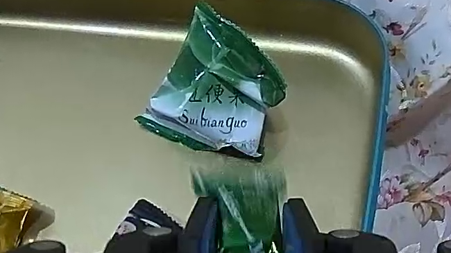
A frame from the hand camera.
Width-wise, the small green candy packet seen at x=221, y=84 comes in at 1.9in.
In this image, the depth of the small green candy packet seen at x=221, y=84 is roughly 8.7in.
